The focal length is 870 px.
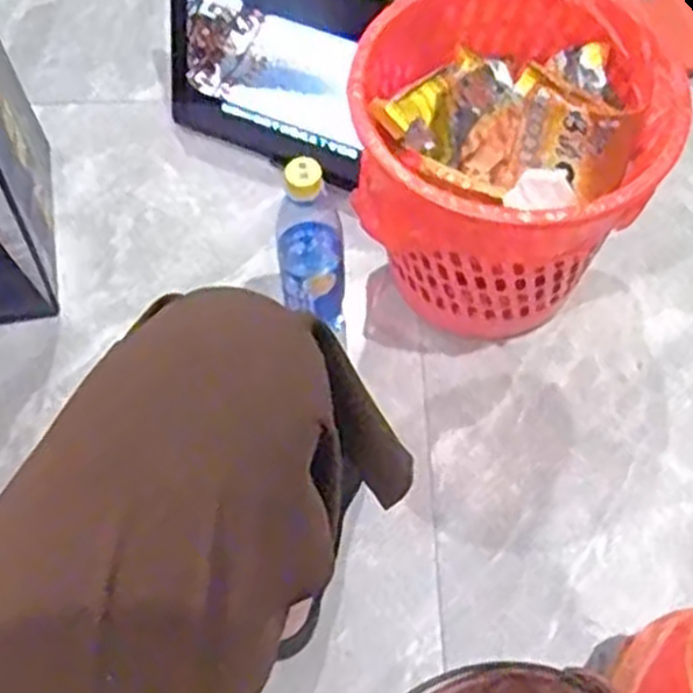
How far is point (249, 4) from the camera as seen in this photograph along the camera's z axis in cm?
93.6

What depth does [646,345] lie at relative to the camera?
907 millimetres

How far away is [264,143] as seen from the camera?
40.47 inches

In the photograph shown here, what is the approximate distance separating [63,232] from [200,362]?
708 mm

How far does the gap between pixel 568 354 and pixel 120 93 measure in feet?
2.110

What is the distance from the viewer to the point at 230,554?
34.1 centimetres

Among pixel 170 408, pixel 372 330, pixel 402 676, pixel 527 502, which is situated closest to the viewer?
pixel 170 408

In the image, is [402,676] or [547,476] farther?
[547,476]

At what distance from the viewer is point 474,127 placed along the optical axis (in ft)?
2.590

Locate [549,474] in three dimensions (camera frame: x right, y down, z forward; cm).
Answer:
(19.8, 12.5, 84.2)

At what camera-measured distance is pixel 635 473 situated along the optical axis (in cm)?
84.1

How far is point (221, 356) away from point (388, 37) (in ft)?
1.671

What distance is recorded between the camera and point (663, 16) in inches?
43.66

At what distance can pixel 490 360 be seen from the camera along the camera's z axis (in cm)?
89.7

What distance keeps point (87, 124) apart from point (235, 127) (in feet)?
0.633

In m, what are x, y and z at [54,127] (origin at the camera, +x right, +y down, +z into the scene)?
(-0.360, -0.270, 1.078)

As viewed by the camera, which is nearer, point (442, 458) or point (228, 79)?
point (442, 458)

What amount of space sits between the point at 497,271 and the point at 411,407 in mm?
177

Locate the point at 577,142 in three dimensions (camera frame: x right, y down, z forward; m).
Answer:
(0.198, -0.175, 0.748)

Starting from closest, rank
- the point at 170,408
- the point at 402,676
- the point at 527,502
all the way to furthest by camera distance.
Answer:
the point at 170,408 → the point at 402,676 → the point at 527,502

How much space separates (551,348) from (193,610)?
637 mm

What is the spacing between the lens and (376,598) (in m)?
0.784

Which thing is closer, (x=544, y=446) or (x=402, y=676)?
(x=402, y=676)
